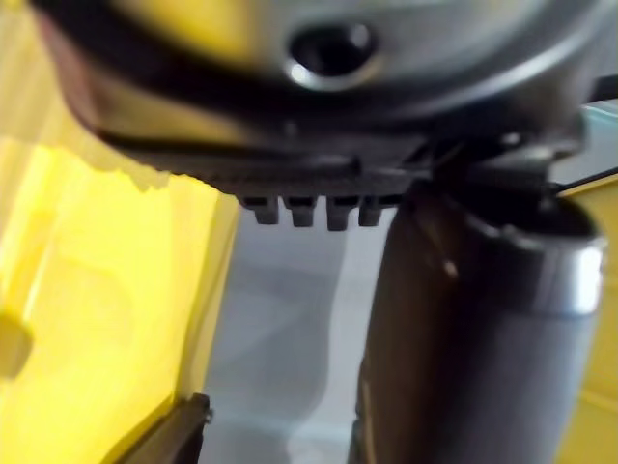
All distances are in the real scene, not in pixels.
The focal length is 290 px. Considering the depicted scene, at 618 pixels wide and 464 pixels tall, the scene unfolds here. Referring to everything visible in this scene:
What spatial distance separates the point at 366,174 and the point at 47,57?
0.152 m

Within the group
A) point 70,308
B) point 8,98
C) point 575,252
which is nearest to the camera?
point 575,252

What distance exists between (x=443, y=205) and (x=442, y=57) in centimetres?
2.2

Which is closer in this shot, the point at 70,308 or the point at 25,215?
the point at 25,215

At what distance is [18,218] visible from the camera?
0.113 meters

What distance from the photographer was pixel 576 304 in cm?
4.1

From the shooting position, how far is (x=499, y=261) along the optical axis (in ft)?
0.137

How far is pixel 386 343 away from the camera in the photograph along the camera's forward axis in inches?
2.58

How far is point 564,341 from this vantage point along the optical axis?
0.043m

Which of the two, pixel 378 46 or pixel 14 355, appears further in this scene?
pixel 14 355

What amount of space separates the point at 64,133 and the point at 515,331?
182mm

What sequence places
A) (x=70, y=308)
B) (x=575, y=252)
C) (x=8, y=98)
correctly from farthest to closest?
1. (x=70, y=308)
2. (x=8, y=98)
3. (x=575, y=252)

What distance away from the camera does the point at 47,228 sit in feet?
0.422

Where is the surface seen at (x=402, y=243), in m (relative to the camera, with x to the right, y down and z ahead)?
(0.016, -0.001, 0.058)

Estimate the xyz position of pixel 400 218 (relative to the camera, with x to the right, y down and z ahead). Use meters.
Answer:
(0.016, -0.006, 0.061)

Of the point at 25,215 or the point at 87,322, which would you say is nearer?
the point at 25,215

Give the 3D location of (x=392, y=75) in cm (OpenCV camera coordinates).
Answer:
(1.0, -2.5, 4.2)

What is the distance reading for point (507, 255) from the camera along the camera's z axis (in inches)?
1.62

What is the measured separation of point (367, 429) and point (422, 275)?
0.172ft

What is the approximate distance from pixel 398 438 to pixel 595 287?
0.157ft

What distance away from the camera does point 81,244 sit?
0.153 metres

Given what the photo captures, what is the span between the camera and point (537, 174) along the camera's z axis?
0.162 feet

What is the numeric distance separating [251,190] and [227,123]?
34 millimetres
